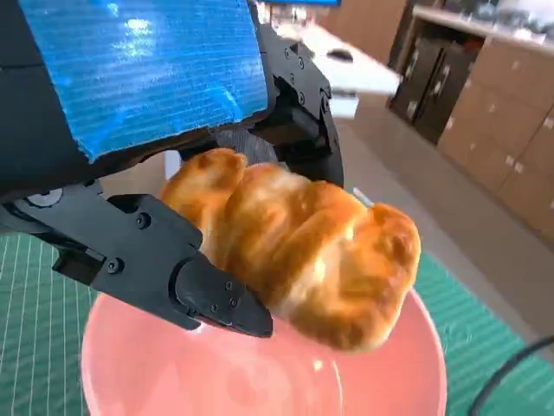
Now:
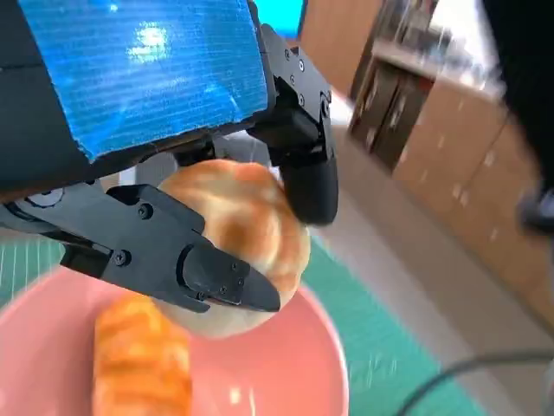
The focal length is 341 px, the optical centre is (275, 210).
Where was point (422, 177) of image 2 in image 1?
[472, 145]
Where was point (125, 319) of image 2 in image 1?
hidden
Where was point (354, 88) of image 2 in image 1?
[393, 56]
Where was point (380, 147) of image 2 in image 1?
[423, 116]
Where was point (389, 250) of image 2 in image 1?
[437, 224]
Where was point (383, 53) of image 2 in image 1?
[426, 13]
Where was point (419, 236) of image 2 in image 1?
[469, 207]
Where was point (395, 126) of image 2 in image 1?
[439, 93]
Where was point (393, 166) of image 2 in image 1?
[438, 136]
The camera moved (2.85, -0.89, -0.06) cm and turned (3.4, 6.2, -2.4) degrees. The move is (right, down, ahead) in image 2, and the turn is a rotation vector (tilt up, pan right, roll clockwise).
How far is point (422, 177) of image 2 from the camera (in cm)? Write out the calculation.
Match in image 1: (472, 145)
Lens distortion: small
Without the rotation = (472, 145) rotated by (-3.4, -6.2, 2.4) degrees = (426, 176)
Shift in x = 426 - 422 = 4 px, too small to triangulate
Depth by eye ~ 223.2 cm
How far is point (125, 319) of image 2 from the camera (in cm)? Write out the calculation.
Match in image 1: hidden, so can't triangulate
Depth by eye ~ 21.5 cm
